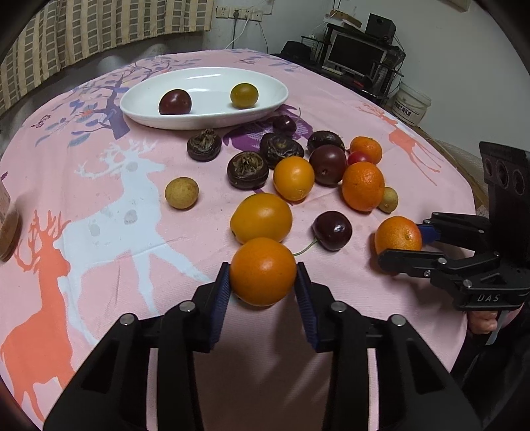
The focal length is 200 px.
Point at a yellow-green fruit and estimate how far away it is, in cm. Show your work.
Location: (181, 193)
Edge pixels: (181, 177), (181, 209)
Size in pixels = 209 − 177 = 32 px
True size ≈ 2.4 cm
Depth = focal length × true size ÷ size in pixels = 200 × 2.4 ÷ 32 = 15.0 cm
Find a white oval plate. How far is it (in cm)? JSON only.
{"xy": [208, 86], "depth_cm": 30.9}
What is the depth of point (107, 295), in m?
0.100
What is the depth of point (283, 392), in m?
0.085
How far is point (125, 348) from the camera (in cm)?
4.8
